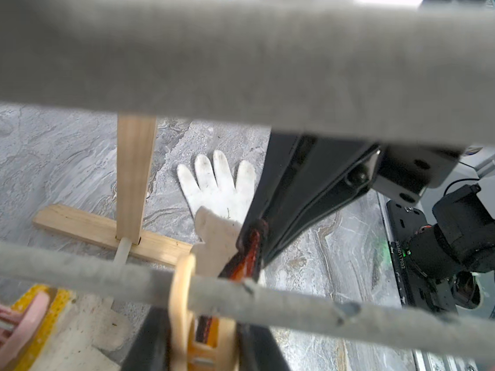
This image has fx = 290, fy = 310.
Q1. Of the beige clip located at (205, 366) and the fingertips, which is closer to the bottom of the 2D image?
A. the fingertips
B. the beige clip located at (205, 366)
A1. B

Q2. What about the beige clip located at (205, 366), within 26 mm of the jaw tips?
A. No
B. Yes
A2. B

